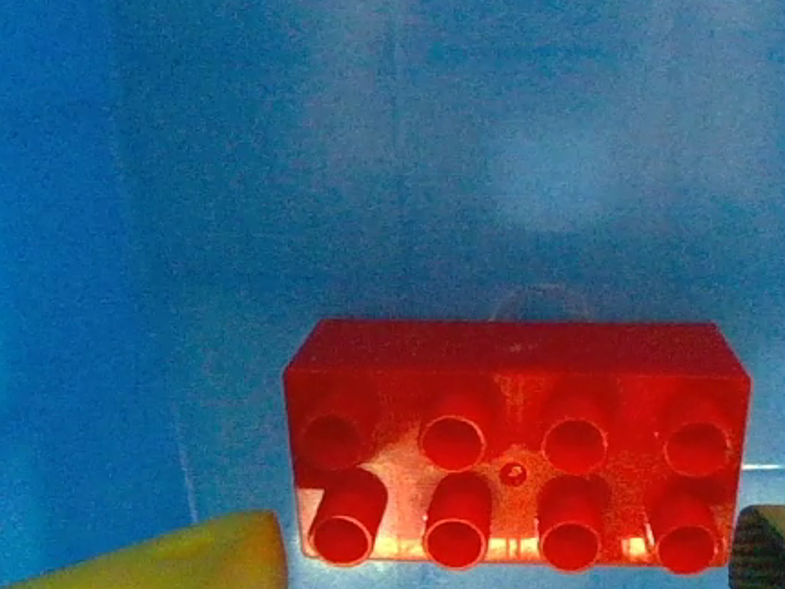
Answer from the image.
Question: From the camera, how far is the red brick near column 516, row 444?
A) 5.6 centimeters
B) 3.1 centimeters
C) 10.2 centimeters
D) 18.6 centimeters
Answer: C

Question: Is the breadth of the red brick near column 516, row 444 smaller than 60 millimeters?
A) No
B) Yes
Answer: B

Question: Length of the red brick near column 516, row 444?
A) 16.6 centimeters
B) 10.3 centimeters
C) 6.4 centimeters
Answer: C

